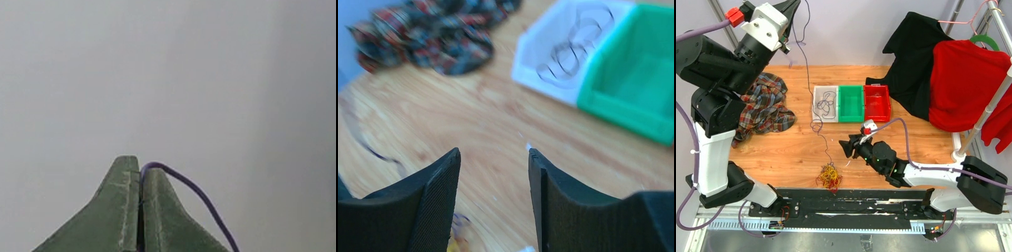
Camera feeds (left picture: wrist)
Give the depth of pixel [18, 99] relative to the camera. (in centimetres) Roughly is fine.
Roughly 64 centimetres from the viewpoint.
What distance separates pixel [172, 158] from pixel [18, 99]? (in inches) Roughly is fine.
My estimate is 9 inches.
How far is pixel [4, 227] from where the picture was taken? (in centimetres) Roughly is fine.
The camera is 66 centimetres from pixel [4, 227].
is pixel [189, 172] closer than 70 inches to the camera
yes
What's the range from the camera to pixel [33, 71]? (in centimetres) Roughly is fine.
It's roughly 65 centimetres from the lens.
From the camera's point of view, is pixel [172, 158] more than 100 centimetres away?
no
